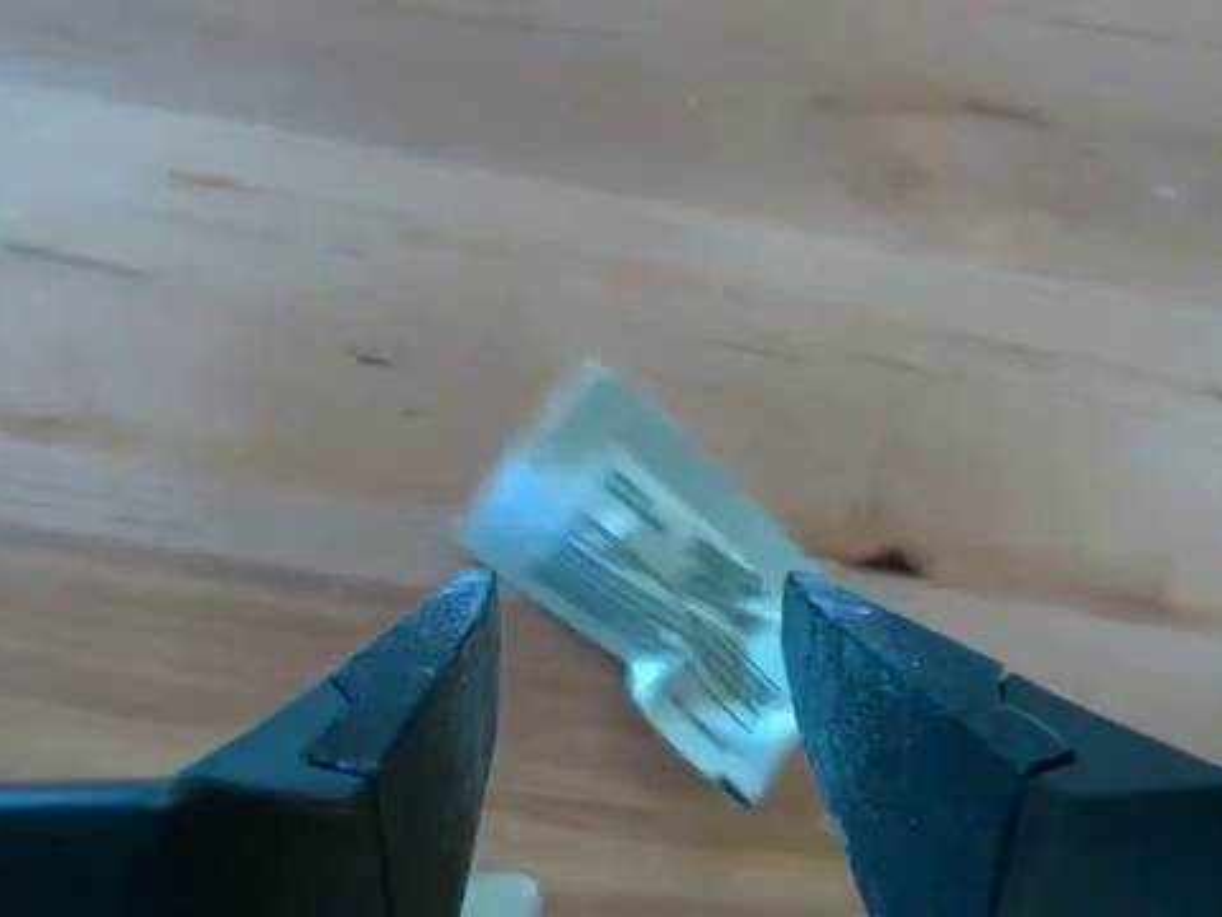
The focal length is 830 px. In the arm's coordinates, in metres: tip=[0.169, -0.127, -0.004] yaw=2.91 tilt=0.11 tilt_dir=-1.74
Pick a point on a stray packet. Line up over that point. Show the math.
Stray packet: at (614, 526)
Spot straight below the gripper: (646, 569)
Gap right in the picture ≈ -0.005 m
Gap up in the picture ≈ 0.006 m
Picture right, in the arm's axes = (cos(yaw), sin(yaw)) = (cos(2.91), sin(2.91)) = (-0.973, 0.230)
Picture up, in the arm's axes = (-sin(yaw), cos(yaw)) = (-0.230, -0.973)
Move = gap right · picture right + gap up · picture up = -0.005 · (-0.973, 0.230) + 0.006 · (-0.230, -0.973) = (0.003, -0.007) m
Goal = tip + move = (0.169, -0.127) + (0.003, -0.007) = (0.172, -0.134) m
Distance to move = √(0.003² + (-0.007)²) = 0.008 m
Lined up already (within 0.02 m)? 0.008 < 0.02, so yes
